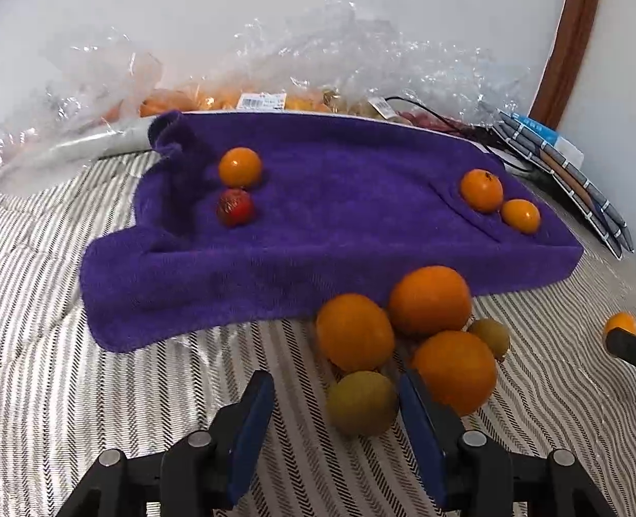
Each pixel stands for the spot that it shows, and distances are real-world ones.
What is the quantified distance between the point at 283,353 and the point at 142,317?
6.7cm

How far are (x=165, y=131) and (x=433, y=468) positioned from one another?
238 millimetres

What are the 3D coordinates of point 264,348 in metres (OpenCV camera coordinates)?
(-0.025, 0.041, 0.140)

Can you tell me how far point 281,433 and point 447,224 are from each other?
0.20 meters

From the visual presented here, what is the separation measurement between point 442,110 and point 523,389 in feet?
1.26

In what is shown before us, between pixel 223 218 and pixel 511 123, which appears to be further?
pixel 511 123

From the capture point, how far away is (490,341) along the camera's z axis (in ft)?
0.46

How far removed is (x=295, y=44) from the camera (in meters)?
0.37

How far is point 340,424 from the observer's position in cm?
10.7

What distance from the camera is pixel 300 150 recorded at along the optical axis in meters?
0.29

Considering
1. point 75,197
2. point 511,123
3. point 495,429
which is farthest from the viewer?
point 511,123

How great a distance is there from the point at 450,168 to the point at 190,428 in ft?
1.09

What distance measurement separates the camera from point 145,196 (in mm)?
152

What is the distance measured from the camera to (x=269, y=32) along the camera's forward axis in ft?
1.16

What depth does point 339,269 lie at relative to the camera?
0.465 ft

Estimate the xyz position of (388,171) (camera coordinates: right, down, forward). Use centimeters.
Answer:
(6.7, -8.5, 29.1)

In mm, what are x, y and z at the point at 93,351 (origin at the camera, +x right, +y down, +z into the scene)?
(-111, 41, 120)

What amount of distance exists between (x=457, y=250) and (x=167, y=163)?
6.93 inches

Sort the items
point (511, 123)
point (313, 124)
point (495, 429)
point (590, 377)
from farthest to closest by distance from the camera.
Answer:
point (511, 123) → point (313, 124) → point (590, 377) → point (495, 429)

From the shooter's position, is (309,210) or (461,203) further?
(461,203)

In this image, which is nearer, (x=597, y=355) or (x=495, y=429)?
(x=495, y=429)

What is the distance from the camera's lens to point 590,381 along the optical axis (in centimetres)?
14.5

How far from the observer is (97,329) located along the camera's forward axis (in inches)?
4.59
